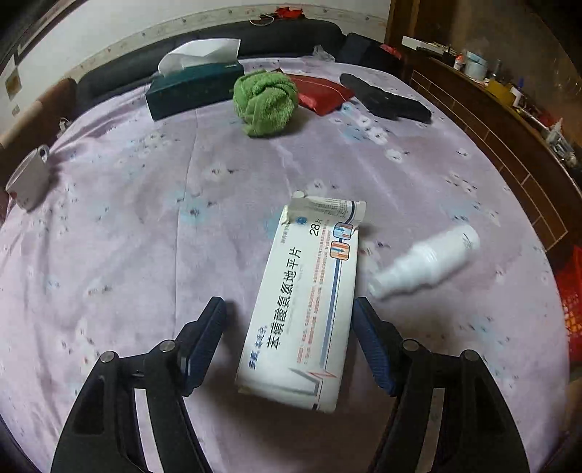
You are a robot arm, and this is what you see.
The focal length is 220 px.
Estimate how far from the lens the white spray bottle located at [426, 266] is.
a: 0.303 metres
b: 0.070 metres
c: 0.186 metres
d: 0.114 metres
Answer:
d
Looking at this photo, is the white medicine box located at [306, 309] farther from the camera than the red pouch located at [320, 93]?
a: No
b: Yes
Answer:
a
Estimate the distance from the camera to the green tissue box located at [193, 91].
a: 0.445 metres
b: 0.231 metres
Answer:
b
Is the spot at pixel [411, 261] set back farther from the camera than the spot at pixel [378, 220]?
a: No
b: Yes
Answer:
a
